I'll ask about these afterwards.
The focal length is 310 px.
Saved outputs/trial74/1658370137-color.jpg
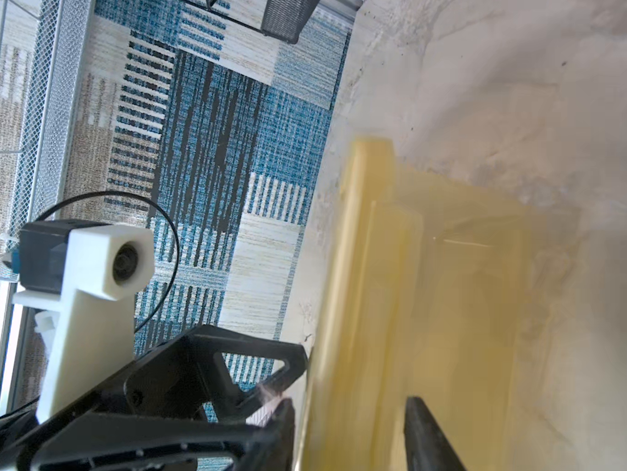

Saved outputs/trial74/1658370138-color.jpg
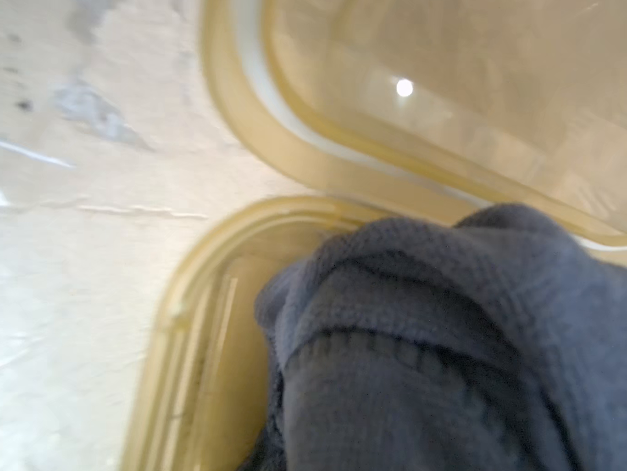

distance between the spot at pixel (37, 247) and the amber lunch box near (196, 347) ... 0.055 metres
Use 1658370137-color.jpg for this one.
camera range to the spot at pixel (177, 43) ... 0.509 metres
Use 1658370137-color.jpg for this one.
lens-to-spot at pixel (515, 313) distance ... 0.135 metres
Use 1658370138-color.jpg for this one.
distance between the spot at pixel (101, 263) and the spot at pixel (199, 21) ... 0.086 metres
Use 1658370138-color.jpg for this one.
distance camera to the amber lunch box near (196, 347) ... 0.117 metres
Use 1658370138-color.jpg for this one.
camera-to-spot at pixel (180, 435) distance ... 0.115 metres
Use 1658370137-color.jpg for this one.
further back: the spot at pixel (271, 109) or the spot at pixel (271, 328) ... the spot at pixel (271, 328)
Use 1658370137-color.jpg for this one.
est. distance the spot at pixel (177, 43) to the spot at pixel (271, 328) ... 0.492 metres
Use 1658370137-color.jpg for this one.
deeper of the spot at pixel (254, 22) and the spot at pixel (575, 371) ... the spot at pixel (254, 22)
